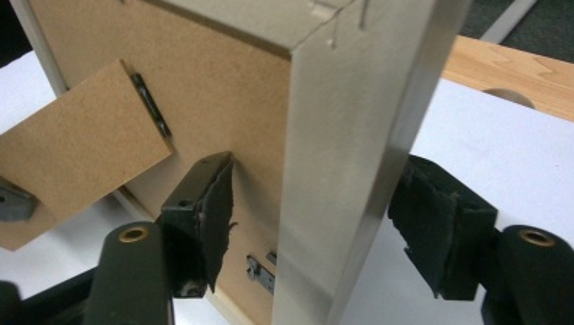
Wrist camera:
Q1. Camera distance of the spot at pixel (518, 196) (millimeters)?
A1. roughly 216 millimeters

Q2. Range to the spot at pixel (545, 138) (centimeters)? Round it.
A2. roughly 24 centimeters

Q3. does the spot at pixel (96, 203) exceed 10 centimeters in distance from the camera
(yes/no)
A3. yes

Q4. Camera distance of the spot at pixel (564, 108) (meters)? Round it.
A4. roughly 0.28 meters

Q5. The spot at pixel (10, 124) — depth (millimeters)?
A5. roughly 351 millimeters

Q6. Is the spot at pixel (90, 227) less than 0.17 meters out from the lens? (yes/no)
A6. no

